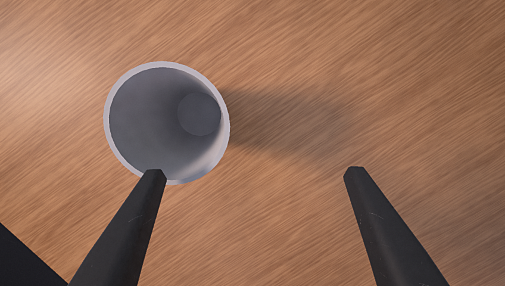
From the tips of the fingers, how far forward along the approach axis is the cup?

7.2 cm.

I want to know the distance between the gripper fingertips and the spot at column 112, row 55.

18.2 cm.

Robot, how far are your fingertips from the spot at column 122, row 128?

8.4 cm.

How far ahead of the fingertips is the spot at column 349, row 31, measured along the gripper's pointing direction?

15.0 cm.

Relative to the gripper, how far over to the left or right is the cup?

Left by 7.4 cm.

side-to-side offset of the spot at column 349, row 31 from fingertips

Right by 9.2 cm.

